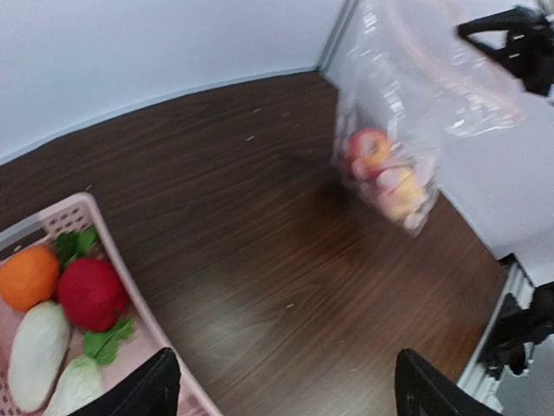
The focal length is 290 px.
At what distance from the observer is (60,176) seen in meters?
0.35

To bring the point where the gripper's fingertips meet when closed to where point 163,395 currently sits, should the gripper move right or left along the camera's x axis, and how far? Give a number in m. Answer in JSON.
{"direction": "left", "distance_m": 0.042}

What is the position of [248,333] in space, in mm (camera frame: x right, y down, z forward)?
(-42, 138, 326)

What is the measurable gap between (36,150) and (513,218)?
0.95m

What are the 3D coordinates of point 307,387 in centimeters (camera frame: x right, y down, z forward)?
(2.8, 20.4, 30.7)

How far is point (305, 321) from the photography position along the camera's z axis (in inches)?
13.96

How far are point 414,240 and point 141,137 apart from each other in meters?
0.50

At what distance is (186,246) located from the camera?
362 millimetres

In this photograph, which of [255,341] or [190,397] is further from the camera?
[255,341]

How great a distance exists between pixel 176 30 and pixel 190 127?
0.18 metres

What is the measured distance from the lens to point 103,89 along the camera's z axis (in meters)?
0.41

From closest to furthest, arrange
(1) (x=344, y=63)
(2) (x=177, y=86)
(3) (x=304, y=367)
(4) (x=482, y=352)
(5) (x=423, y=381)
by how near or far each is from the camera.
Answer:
(5) (x=423, y=381)
(3) (x=304, y=367)
(4) (x=482, y=352)
(2) (x=177, y=86)
(1) (x=344, y=63)

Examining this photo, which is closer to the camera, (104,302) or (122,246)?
(104,302)

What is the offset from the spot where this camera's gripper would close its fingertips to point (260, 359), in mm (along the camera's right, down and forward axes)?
(-29, 114, 220)

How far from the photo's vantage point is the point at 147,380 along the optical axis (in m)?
0.07

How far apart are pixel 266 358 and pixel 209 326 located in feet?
0.25

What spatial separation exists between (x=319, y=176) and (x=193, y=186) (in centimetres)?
21.3

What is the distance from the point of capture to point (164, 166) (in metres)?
0.42

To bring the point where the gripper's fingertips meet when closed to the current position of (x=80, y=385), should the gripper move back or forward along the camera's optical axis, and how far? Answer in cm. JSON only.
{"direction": "forward", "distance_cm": 10.6}

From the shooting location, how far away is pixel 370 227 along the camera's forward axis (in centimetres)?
46.9

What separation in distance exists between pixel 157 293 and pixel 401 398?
30.6cm

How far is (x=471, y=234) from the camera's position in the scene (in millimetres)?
549

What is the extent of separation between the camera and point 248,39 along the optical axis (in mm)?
536

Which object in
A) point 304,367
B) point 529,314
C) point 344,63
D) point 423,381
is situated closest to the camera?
point 423,381

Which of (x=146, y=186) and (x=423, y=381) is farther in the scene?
(x=146, y=186)

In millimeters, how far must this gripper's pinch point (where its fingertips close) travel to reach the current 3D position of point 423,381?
47

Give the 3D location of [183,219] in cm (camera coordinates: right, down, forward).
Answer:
(-13.6, 0.4, 38.1)
